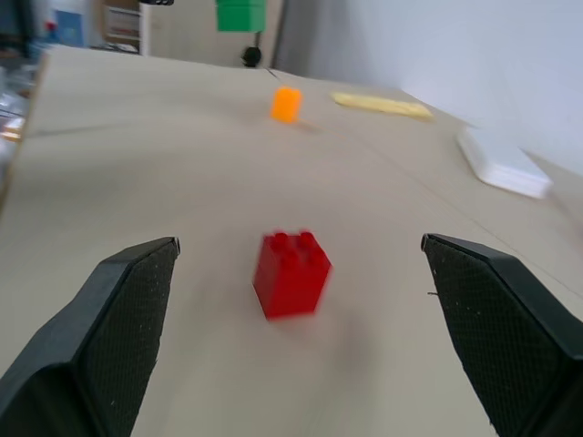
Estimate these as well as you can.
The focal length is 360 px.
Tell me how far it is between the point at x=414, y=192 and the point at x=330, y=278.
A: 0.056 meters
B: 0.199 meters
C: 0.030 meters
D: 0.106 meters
B
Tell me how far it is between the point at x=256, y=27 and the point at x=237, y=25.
0.018 meters
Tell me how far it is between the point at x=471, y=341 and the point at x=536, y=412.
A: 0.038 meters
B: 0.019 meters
B
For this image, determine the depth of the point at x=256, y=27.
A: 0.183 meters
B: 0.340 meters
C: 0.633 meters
B
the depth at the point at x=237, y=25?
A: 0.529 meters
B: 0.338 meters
B
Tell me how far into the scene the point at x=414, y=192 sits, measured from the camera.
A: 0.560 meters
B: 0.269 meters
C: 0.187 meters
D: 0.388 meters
D
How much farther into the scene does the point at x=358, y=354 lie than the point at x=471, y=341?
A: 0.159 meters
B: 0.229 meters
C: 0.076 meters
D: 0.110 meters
D
